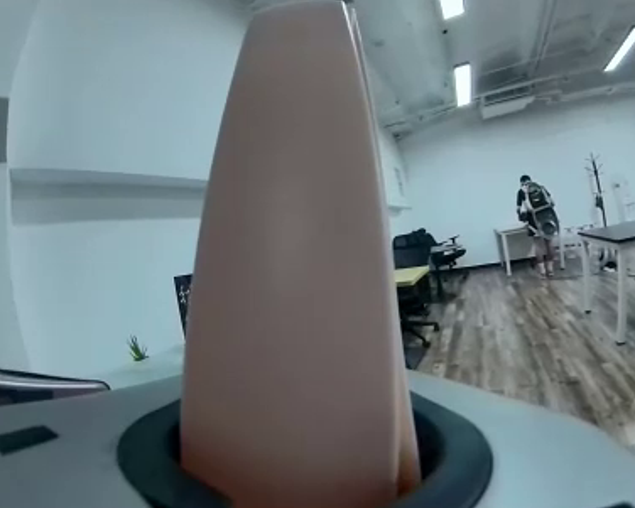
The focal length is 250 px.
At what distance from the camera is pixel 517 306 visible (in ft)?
8.06

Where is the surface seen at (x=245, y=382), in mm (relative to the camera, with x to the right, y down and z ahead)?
(-17, 31, 56)

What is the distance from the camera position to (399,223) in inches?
170.68

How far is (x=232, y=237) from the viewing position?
0.07m

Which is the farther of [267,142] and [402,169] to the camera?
[402,169]

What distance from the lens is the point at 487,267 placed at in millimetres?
4362

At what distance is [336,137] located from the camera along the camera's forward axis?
0.244 ft

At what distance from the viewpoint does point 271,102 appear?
8.0cm

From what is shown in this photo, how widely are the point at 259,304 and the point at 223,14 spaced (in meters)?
2.18

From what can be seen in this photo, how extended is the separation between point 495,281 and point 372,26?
394.2 cm

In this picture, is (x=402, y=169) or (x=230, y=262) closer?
(x=230, y=262)

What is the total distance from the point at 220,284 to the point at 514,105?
537.9cm

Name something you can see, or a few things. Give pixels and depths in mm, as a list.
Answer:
- folder (293, 309): 60 mm

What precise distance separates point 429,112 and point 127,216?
15.719ft

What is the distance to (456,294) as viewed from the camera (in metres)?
3.43

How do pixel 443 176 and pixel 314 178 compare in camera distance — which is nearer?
pixel 314 178

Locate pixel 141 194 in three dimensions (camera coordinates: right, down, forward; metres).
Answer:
(-0.798, -0.259, 0.988)

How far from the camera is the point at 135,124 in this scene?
0.83m
